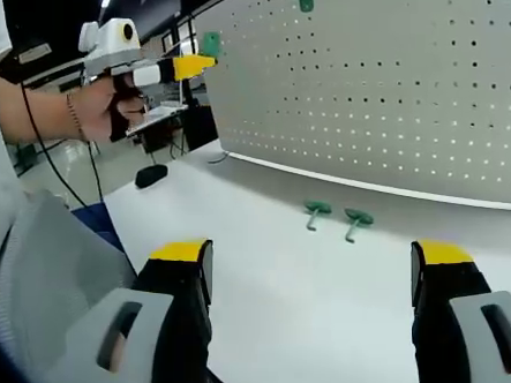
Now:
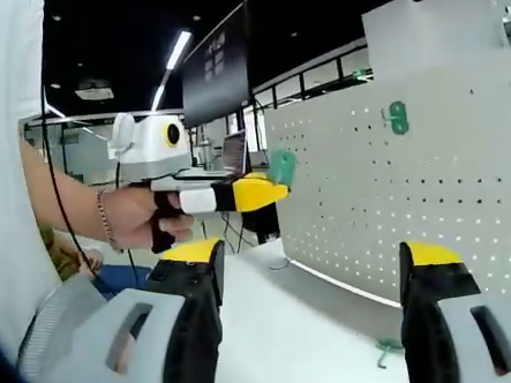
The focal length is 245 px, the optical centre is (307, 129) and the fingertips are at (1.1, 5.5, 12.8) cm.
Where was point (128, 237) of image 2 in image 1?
[93, 124]
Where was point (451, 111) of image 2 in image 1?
out of view
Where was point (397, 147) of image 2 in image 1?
[305, 23]
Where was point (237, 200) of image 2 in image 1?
[176, 70]
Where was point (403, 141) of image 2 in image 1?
[310, 17]
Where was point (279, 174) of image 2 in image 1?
[208, 49]
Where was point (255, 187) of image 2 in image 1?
[190, 60]
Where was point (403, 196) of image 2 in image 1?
[314, 68]
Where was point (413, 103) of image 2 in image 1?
out of view
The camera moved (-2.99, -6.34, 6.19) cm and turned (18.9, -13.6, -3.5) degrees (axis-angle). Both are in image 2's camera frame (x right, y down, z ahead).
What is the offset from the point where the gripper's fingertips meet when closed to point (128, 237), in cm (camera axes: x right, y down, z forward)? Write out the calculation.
In image 1: (93, 124)
Lens distortion: too large to triangulate
Depth by eye ≈ 18.9 cm
Right of the camera ≈ -19.0 cm
Down from the camera ≈ 11.5 cm
Offset = (right, down, depth) - fingertips = (-19.0, 11.5, 18.9) - (1.1, 5.5, 12.8) = (-20.1, 6.0, 6.1) cm
Is that point where the fingertips would close? no
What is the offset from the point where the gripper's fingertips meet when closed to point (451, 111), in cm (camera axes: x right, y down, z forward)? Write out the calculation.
In image 1: out of view, so can't triangulate
Depth by eye ≈ 25.3 cm
Right of the camera ≈ 17.0 cm
Down from the camera ≈ -2.1 cm
Offset = (right, down, depth) - fingertips = (17.0, -2.1, 25.3) - (1.1, 5.5, 12.8) = (15.9, -7.6, 12.5) cm
Is that point where the fingertips would close? no
